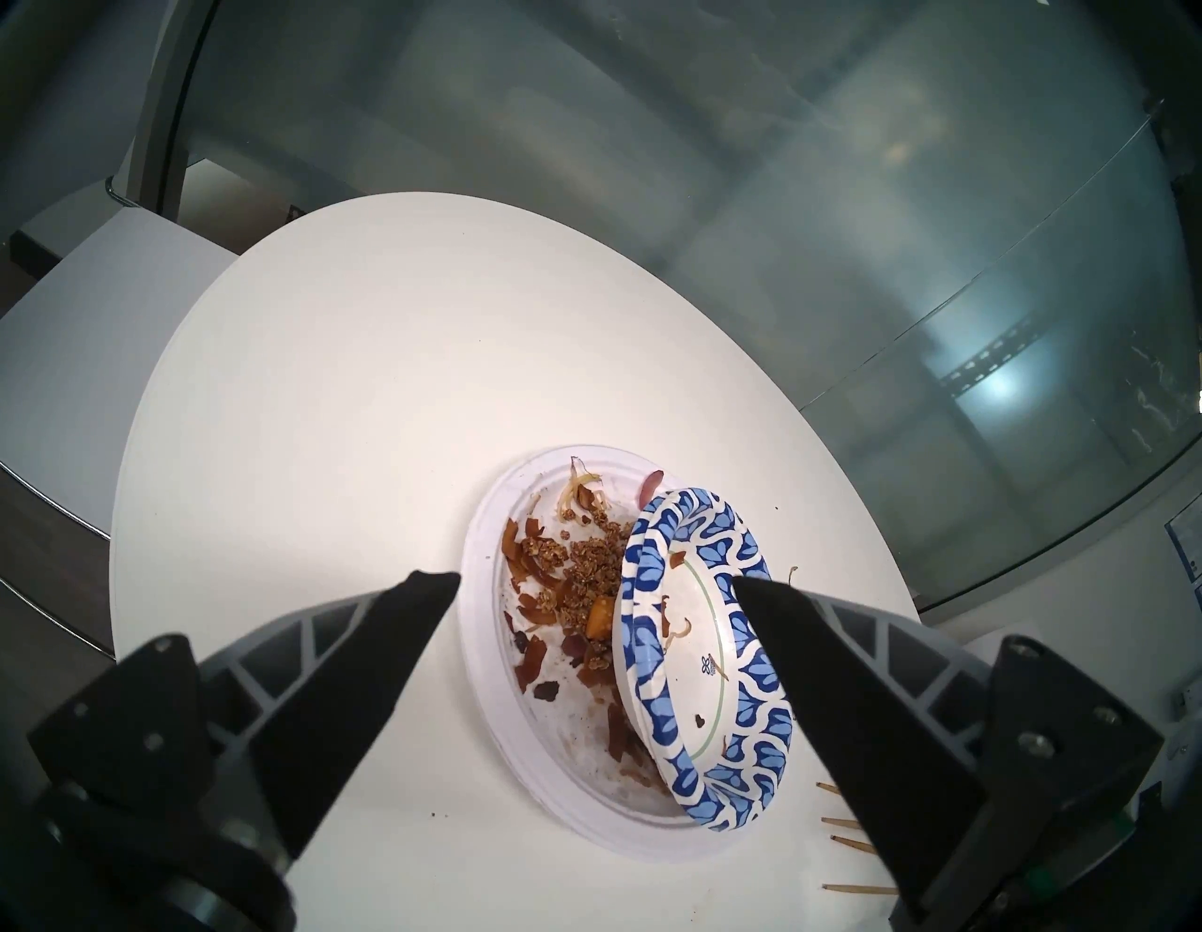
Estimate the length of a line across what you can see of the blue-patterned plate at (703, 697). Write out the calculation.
Real size: about 16.3 cm
Edges: (672, 491), (725, 830)
Size in the image = sqrt((725 - 672)^2 + (830 - 491)^2) = 343 px
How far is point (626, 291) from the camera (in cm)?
60.8
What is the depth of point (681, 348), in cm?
61.8
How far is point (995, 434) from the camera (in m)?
1.038
